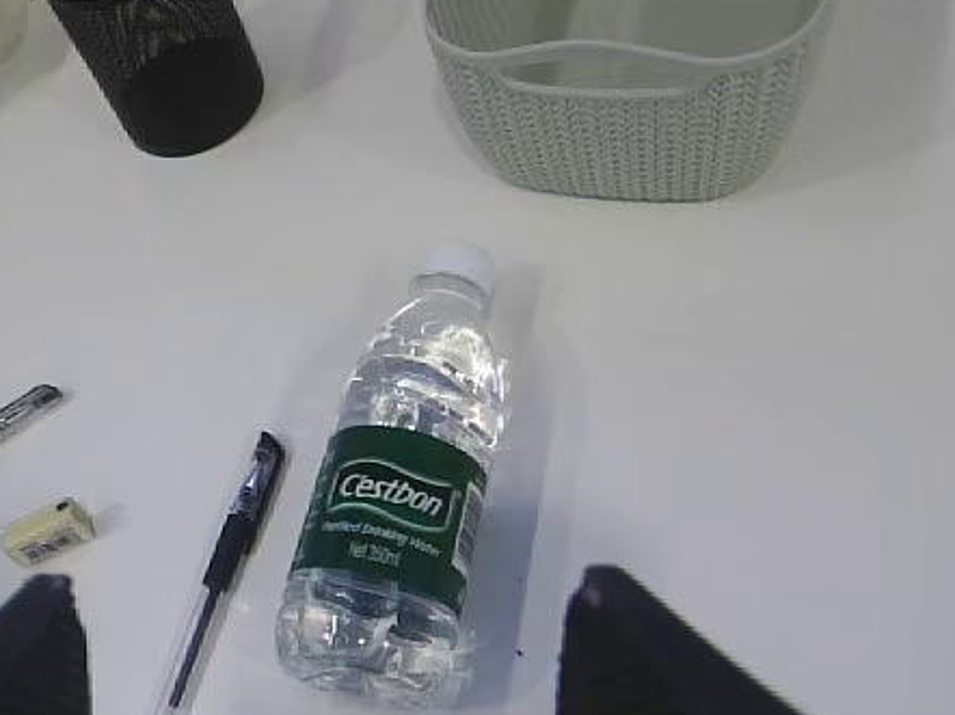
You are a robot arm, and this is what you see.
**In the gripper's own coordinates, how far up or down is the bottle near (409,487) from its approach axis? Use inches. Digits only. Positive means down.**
4.1

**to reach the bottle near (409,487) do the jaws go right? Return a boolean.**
true

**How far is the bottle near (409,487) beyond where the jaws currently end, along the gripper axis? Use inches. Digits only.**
8.0

